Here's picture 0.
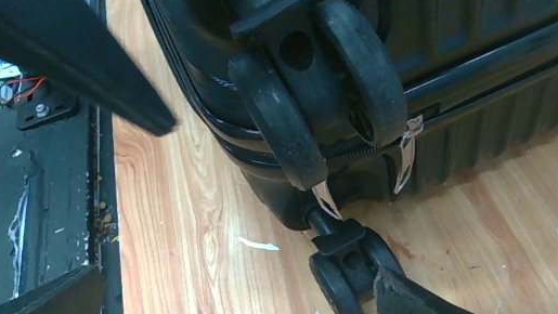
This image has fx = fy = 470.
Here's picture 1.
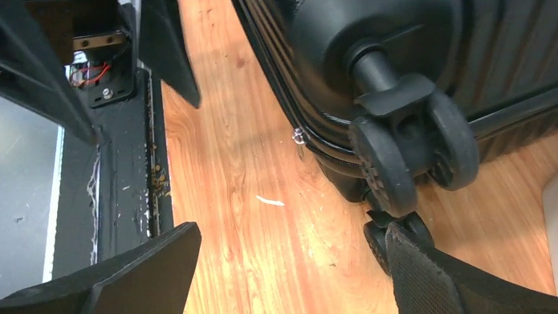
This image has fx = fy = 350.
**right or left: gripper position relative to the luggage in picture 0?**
Left

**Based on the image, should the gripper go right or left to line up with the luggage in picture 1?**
Right

